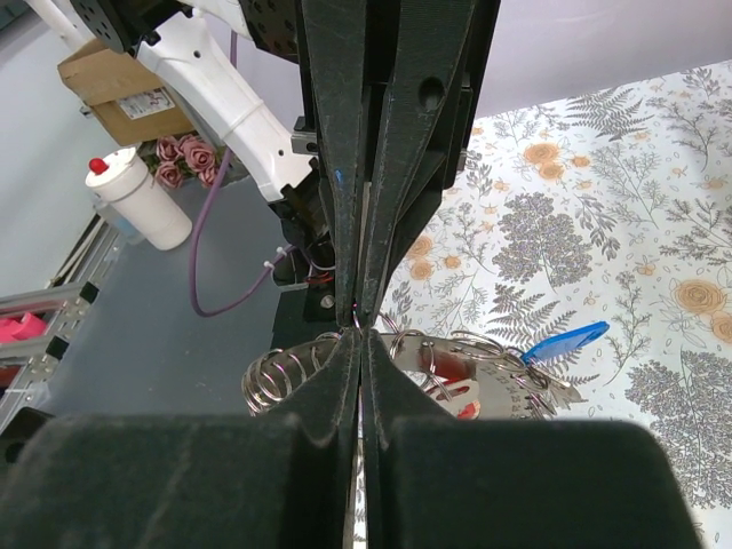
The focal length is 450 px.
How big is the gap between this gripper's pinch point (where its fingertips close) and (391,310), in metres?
0.39

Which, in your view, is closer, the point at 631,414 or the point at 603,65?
the point at 631,414

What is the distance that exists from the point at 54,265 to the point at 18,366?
1733 mm

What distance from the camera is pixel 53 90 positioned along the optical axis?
2110 millimetres

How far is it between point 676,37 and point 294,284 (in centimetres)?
66.0

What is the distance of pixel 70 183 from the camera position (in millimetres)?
2202

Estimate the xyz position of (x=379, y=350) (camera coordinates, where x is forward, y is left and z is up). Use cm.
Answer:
(11.9, -0.3, -1.9)

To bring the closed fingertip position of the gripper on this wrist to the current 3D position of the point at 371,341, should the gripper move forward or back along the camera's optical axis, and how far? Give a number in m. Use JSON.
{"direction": "back", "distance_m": 0.022}

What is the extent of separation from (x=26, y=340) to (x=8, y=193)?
164.7 cm

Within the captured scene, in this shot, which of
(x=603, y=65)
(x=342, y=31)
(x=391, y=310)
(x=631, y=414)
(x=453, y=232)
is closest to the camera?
(x=342, y=31)

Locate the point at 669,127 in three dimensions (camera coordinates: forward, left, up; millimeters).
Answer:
(568, -388, 194)

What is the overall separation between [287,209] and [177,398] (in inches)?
11.05

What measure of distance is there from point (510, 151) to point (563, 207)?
139 millimetres

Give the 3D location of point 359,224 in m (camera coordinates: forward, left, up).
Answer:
(0.153, 0.002, 0.019)

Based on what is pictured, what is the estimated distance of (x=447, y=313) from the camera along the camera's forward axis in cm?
50.7

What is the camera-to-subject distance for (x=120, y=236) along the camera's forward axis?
0.87 m

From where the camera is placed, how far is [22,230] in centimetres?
200.1

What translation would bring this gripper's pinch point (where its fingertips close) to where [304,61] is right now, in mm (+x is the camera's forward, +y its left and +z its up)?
(7, 20, 95)

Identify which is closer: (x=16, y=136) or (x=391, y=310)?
(x=391, y=310)

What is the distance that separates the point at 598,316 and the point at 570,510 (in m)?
0.47

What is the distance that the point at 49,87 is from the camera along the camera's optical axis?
6.872 ft

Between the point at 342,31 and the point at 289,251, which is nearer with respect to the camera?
the point at 342,31

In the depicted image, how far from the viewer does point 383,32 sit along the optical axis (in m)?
0.15

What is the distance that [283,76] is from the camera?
2.456ft

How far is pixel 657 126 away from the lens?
0.58 m

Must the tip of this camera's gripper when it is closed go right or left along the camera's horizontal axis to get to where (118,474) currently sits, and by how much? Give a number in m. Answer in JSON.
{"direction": "left", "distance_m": 0.016}

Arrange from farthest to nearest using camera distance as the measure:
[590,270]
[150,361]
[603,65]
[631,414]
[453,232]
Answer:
[603,65] > [150,361] > [453,232] > [590,270] > [631,414]
